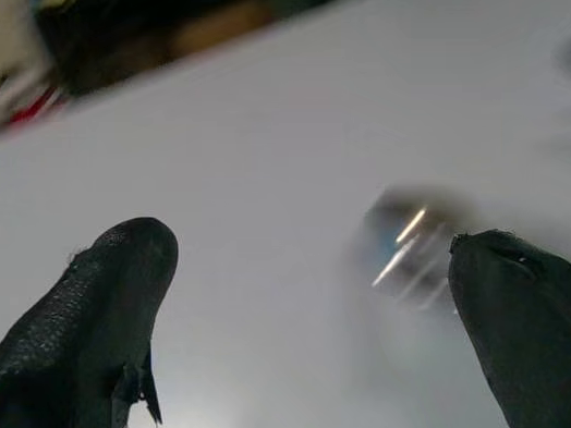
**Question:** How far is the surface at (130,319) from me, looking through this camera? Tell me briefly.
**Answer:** Roughly 7.5 cm from the viewpoint.

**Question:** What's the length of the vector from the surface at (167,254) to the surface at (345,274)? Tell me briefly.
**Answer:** Estimated: 18.5 cm.

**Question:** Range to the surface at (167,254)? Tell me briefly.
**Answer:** 9.5 cm from the camera.

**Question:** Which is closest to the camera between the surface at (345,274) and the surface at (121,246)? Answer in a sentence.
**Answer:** The surface at (121,246) is nearer the lens.

